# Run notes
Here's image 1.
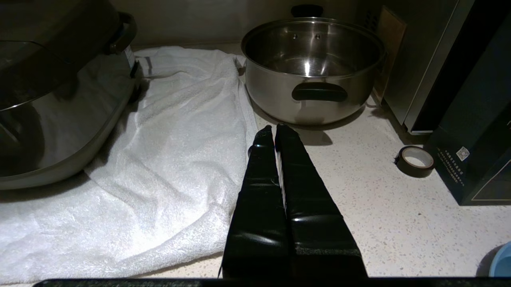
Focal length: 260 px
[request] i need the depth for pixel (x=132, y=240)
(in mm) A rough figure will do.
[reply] 320 mm.
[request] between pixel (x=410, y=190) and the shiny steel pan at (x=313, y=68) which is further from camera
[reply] The shiny steel pan at (x=313, y=68).
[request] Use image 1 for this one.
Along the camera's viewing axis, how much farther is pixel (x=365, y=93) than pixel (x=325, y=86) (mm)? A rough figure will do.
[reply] 90 mm.
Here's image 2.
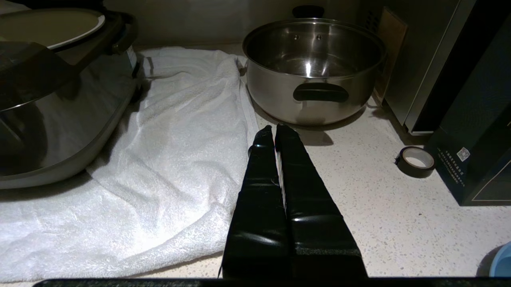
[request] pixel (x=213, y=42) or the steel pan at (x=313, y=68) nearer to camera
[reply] The steel pan at (x=313, y=68).
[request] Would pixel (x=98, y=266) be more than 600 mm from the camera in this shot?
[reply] No.
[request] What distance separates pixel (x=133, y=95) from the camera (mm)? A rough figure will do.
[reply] 515 mm.
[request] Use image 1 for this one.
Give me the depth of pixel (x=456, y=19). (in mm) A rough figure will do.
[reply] 308 mm.
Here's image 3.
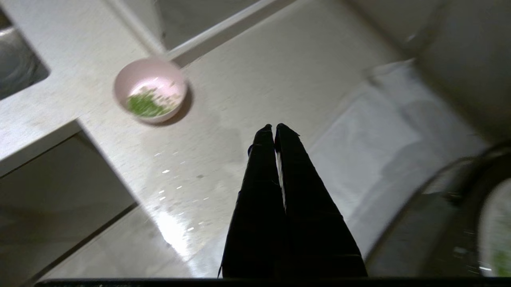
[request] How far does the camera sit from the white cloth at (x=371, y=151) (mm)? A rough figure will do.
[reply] 491 mm.
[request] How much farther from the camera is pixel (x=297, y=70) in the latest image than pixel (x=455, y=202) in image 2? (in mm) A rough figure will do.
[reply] 179 mm.
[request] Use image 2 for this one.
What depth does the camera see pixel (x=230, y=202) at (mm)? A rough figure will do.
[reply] 325 mm.
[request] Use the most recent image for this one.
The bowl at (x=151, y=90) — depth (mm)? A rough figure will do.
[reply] 478 mm.
